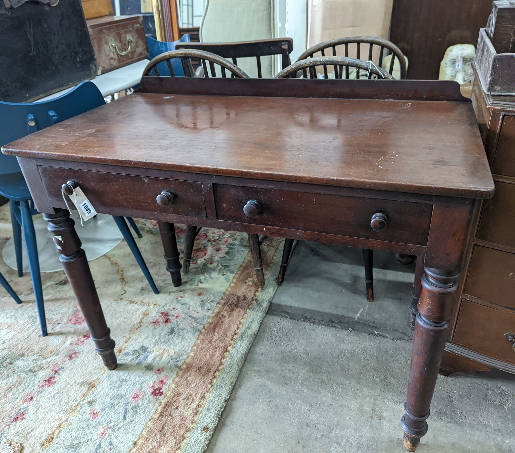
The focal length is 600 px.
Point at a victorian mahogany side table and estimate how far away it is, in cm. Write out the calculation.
Position in the image: (276, 181)
Edge pixels: (2, 148), (489, 195)
Span in pixels = √((489 - 2)² + (195 - 148)²) = 489 px
True span ≈ 117.0 cm
Depth = focal length · true span / span in pixels = 600 · 117.0 / 489 = 143.6 cm
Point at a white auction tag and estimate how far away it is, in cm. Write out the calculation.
Position in the image: (82, 204)
Edge pixels: (73, 188), (90, 218)
Span in pixels = √((90 - 73)² + (218 - 188)²) = 34 px
True span ≈ 8.6 cm
Depth = focal length · true span / span in pixels = 600 · 8.6 / 34 = 151.8 cm
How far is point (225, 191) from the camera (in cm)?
139.1
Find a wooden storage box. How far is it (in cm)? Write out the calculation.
Position in the image: (117, 41)
Edge pixels: (92, 45), (144, 36)
Span in pixels = √((144 - 92)² + (45 - 36)²) = 53 px
True span ≈ 25.2 cm
Depth = focal length · true span / span in pixels = 600 · 25.2 / 53 = 285.3 cm
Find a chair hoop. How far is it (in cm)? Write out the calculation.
Position in the image: (334, 62)
Edge pixels: (277, 74), (392, 76)
Span in pixels = √((392 - 277)² + (76 - 74)²) = 115 px
True span ≈ 36.4 cm
Depth = focal length · true span / span in pixels = 600 · 36.4 / 115 = 189.9 cm
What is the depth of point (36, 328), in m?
2.058
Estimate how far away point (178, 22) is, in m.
3.841
